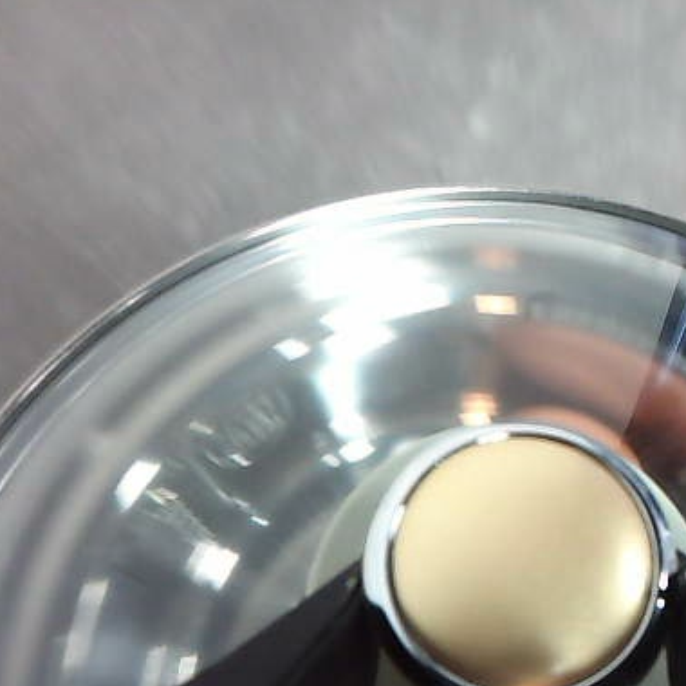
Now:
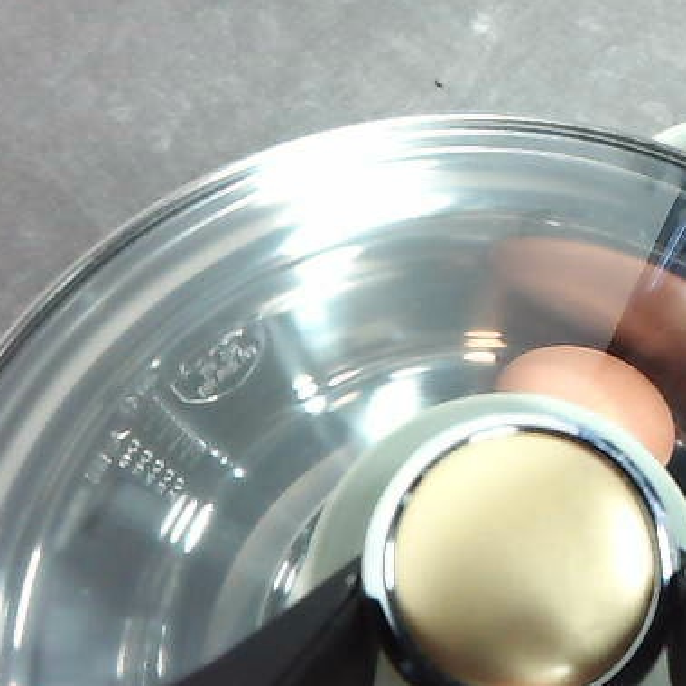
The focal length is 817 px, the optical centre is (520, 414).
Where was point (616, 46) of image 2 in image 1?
[597, 142]
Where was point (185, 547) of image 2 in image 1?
[210, 590]
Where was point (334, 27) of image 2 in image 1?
[345, 125]
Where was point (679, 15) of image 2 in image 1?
[654, 115]
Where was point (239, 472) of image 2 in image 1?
[259, 519]
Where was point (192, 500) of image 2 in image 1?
[215, 547]
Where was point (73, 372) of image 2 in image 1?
[131, 432]
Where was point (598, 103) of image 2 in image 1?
[582, 193]
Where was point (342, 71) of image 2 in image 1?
[351, 164]
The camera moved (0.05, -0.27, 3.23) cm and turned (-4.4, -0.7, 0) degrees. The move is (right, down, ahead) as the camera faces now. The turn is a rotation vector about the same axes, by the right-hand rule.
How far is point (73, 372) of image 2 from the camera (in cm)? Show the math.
In image 1: (131, 432)
Lens distortion: small
Without the rotation = (131, 432) rotated by (4.4, 0.7, 0) degrees = (143, 369)
Shift in x = 143 - 73 = 70 px
Pixels from centre = 143 - 520 = -377 px
Depth = (focal length * move right - pixels from centre * move ahead) / shift = (817 * 0.05 - (-377) * 3.23) / 70 = (40.85 - (-1217.71)) / 70 = 1258.56 / 70 = 18.0 cm
